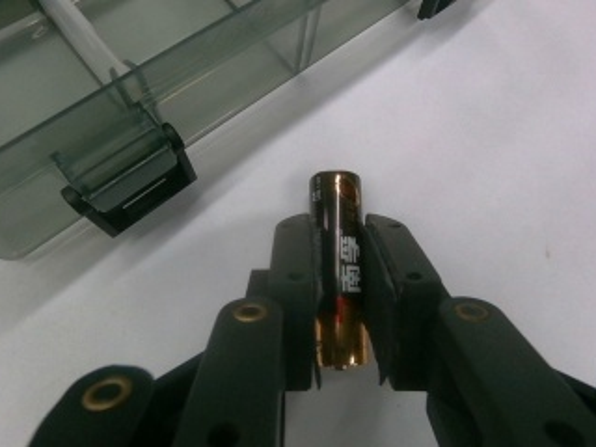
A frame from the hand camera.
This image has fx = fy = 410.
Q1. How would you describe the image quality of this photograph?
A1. Slightly soft and grainy

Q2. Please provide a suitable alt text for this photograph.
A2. A dark gripper holds a black and copper-coloured battery above a white surface, near a transparent plastic box.

Q3. Let me know the depth of the black latch at (129, 187). I need it in m.
A3. Roughly 0.089 metres.

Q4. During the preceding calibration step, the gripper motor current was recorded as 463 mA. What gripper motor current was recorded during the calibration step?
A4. 463 mA

Q5. Compare the depth of the spot at (51, 298) and the spot at (518, 131). Which is farther?
A5. The spot at (518, 131).

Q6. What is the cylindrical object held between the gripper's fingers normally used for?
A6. It is normally used to supply electrical power to small portable devices.

